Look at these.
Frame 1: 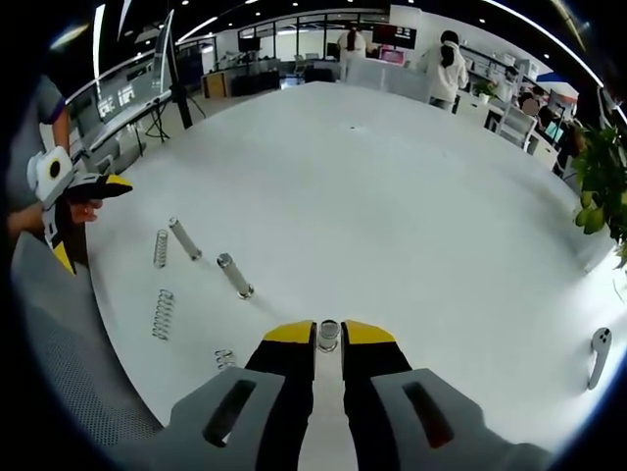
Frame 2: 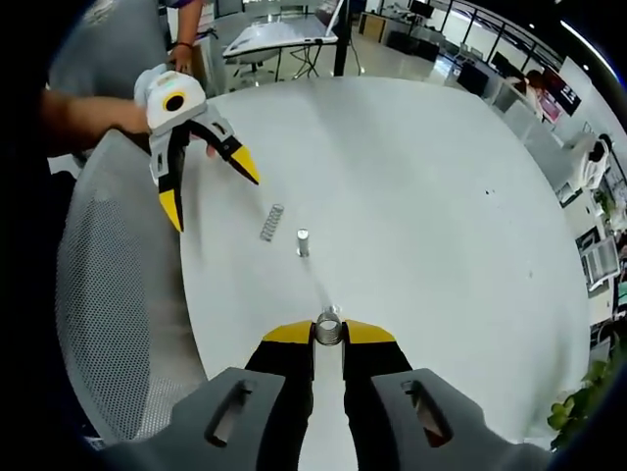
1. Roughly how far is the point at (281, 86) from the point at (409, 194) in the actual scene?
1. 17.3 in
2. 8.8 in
1
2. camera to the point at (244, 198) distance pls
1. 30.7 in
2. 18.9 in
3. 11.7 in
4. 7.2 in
3
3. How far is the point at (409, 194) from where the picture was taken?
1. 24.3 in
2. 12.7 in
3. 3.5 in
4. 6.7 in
2
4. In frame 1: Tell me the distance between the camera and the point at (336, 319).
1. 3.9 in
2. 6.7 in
2
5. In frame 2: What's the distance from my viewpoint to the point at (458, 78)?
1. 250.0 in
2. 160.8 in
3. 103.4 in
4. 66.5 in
3
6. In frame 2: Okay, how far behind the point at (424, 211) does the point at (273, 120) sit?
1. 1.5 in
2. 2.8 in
2
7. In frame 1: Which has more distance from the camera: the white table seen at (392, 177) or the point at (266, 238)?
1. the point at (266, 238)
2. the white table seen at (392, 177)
2
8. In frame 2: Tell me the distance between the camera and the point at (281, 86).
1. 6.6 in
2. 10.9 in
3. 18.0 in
3
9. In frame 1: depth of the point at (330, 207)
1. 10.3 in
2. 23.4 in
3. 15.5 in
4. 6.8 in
1
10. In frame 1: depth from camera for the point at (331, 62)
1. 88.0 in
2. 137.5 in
2
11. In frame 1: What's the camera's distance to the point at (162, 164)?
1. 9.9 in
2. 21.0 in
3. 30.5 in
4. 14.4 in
4
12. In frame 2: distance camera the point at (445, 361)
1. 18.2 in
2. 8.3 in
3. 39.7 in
2
